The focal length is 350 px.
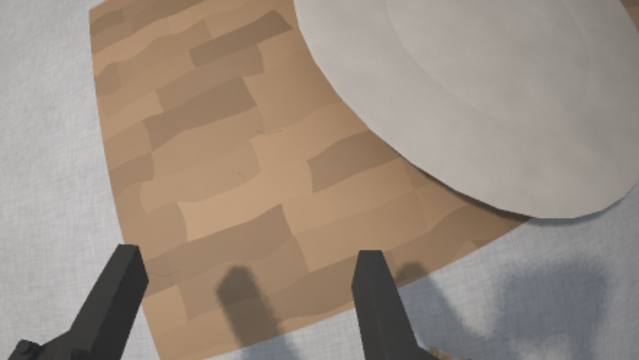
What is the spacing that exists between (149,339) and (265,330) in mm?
64

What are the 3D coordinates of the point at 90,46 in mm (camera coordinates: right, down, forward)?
(-167, -103, 206)

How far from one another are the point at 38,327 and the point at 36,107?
6.35 inches

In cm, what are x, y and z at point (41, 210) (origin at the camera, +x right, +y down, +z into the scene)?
(-18.0, 1.8, 17.3)

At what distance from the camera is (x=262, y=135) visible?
0.179 metres

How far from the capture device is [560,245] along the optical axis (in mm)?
160

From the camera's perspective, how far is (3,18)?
0.233 m

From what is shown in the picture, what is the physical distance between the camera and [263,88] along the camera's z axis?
0.187 metres

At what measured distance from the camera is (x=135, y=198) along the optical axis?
172 millimetres

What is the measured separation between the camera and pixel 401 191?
169 mm

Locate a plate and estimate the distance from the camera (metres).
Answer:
(485, 62), 0.183 metres

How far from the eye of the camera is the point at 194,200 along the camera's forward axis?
171 mm

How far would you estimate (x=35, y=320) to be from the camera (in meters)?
0.154

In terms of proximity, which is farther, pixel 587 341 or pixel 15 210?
pixel 15 210

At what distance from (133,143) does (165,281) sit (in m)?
0.083

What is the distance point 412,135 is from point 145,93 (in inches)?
6.16
